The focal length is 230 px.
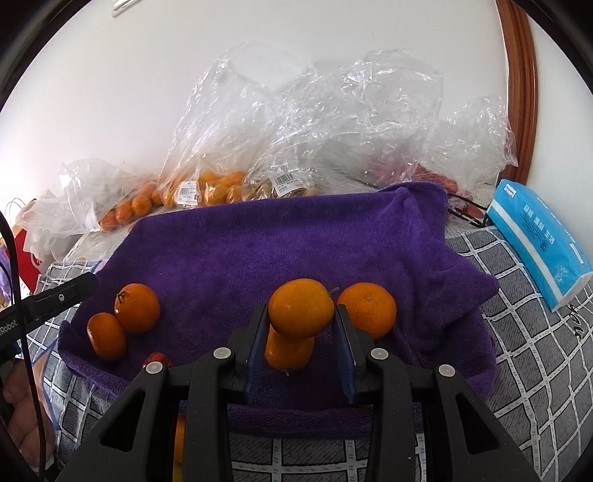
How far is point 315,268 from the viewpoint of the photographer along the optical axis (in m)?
0.200

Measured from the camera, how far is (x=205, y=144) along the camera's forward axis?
0.301 metres

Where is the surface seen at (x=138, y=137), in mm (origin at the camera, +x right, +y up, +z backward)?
(-335, 239, -340)

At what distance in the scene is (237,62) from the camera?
27.0 cm

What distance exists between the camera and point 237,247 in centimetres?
23.6

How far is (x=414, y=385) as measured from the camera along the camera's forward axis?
0.063 metres

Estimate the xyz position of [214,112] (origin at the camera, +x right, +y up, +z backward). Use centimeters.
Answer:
(-12.7, 20.7, -27.6)

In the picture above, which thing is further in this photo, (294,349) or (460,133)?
(460,133)

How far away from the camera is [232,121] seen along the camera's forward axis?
0.954ft

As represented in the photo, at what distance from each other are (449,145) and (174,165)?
0.441 meters

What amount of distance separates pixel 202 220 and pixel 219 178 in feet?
0.314

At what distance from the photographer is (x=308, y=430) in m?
0.085

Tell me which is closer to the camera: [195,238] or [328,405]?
[328,405]

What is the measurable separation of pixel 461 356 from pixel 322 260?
142 millimetres

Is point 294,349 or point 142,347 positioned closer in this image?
point 294,349

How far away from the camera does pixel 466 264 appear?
134mm

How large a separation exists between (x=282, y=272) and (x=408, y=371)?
0.146m

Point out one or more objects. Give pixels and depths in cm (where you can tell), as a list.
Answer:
- grey checked cloth (519, 371)
- orange (301, 313): 10.2 cm
- towel (282, 245): 22.9 cm
- blue tissue pack (537, 241)
